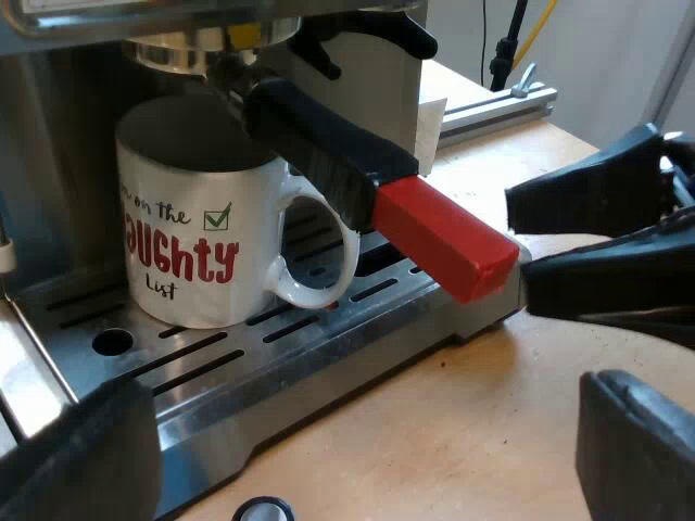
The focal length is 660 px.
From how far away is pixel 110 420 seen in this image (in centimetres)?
10.0

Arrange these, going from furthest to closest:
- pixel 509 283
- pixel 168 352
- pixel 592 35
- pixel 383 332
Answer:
pixel 592 35
pixel 509 283
pixel 383 332
pixel 168 352

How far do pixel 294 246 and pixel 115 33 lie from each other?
8.97 inches

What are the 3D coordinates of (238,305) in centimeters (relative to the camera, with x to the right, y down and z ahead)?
(-6.2, 1.5, 34.3)

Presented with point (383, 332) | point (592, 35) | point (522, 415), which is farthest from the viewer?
point (592, 35)

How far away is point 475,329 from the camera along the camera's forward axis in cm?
43.6

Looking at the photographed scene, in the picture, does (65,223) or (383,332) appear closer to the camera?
(65,223)

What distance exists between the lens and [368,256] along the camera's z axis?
41.9 centimetres

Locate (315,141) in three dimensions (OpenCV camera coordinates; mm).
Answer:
(-14, -46, 225)

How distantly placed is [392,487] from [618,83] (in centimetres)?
128.5

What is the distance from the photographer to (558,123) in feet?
5.026

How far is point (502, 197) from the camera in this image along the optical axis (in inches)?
24.03

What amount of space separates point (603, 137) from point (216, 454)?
1363mm

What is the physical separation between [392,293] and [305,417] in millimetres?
88

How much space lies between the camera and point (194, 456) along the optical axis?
0.999 ft

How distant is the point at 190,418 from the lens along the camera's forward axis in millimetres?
302

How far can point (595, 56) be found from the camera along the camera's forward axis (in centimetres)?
141.4

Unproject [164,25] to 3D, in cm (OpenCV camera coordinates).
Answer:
(-5.8, -7.7, 20.2)

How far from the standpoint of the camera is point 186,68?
26.1cm

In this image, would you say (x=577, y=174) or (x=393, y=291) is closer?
(x=577, y=174)

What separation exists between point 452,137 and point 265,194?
1.328 ft

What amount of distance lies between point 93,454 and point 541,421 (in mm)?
348

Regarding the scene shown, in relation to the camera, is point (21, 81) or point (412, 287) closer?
point (21, 81)
